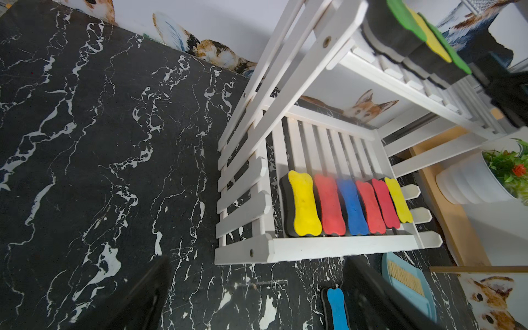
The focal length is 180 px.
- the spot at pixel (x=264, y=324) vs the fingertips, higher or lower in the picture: lower
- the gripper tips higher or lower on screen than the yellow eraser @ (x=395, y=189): lower
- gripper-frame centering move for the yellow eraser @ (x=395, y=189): 23 cm to the right; 9 cm down
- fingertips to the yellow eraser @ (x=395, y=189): 31 cm
